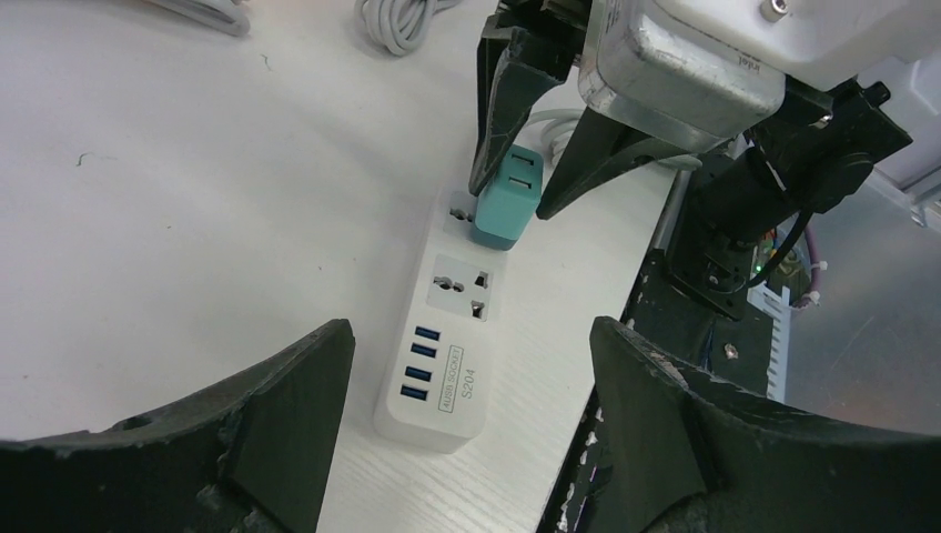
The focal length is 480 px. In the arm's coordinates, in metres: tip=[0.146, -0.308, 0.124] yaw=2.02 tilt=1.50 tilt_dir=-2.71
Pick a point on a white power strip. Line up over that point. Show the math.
White power strip: pixel (429, 415)
Spot straight below the gripper: (412, 413)
Gap right in the picture ~ 0.008 m
Gap up in the picture ~ 0.000 m
Picture right, in the arm's axes = (cos(yaw), sin(yaw)) = (cos(2.02), sin(2.02)) = (-0.434, 0.901)
Picture up, in the arm's axes = (-sin(yaw), cos(yaw)) = (-0.901, -0.434)
Move = gap right * picture right + gap up * picture up = 0.008 * (-0.434, 0.901) + 0.000 * (-0.901, -0.434) = (-0.003, 0.007) m
Goal = tip + move = (0.146, -0.308) + (-0.003, 0.007) = (0.143, -0.301) m
Length of the move = sqrt((-0.003)**2 + 0.007**2) = 0.008 m
Lined up already (within 0.02 m)? 0.008 < 0.02, so yes
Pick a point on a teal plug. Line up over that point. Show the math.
Teal plug: pixel (507, 202)
Spot straight below the gripper: (412, 413)
Gap right in the picture ~ 0.033 m
Gap up in the picture ~ 0.098 m
Picture right, in the arm's axes = (cos(yaw), sin(yaw)) = (cos(2.02), sin(2.02)) = (-0.434, 0.901)
Picture up, in the arm's axes = (-sin(yaw), cos(yaw)) = (-0.901, -0.434)
Move = gap right * picture right + gap up * picture up = 0.033 * (-0.434, 0.901) + 0.098 * (-0.901, -0.434) = (-0.103, -0.013) m
Goal = tip + move = (0.146, -0.308) + (-0.103, -0.013) = (0.043, -0.321) m
Length of the move = sqrt((-0.103)**2 + (-0.013)**2) = 0.104 m
Lined up already (within 0.02 m)? 0.104 >= 0.02, so no
